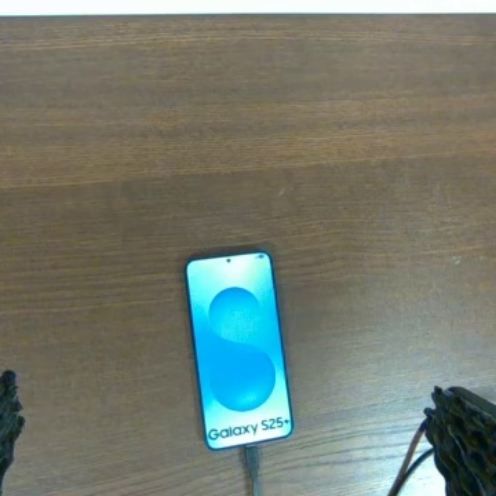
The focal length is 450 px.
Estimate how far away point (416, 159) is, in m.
0.433
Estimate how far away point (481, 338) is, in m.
0.427
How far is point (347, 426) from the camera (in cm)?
39.5
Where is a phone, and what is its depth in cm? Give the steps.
Position in the image: (229, 281)
Opposite edges: (226, 255), (250, 442)
Size in pixels = √((250 - 226)² + (442 - 255)²) = 189 px
Physical size ≈ 15.7 cm
Distance = focal length · physical size / size in pixels = 450 · 15.7 / 189 = 37.4 cm
